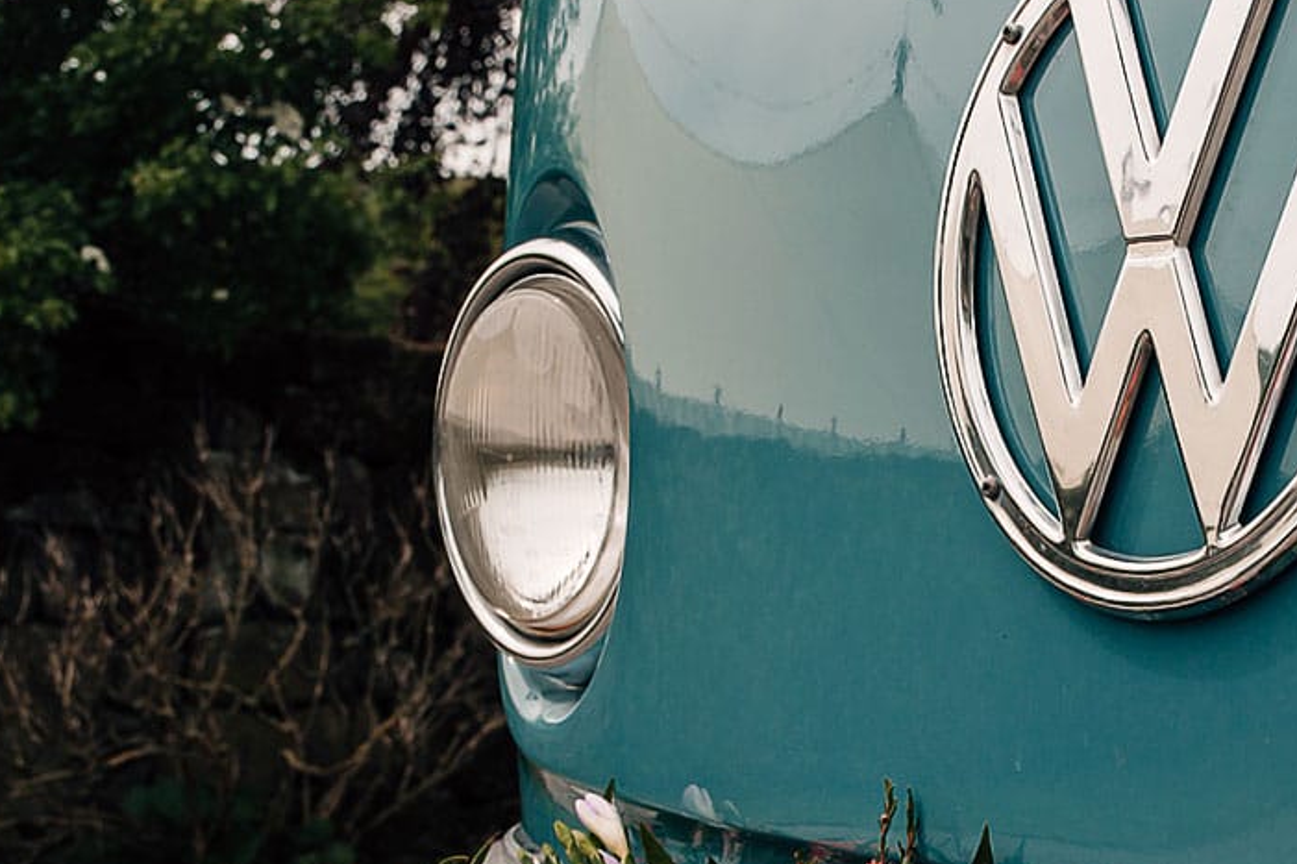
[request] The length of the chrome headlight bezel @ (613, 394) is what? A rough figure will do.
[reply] 0.2 m
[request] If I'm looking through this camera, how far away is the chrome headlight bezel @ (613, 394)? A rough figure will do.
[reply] 1.5 m
